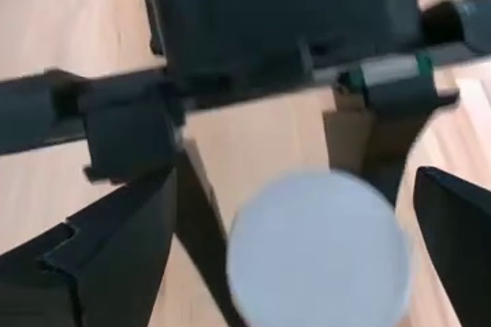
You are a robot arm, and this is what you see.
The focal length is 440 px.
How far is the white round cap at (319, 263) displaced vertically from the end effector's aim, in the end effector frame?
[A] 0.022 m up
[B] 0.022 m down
[B] 0.022 m down

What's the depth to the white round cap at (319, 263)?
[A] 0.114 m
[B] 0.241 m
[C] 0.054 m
[A] 0.114 m

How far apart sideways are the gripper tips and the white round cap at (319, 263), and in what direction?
0.005 m right

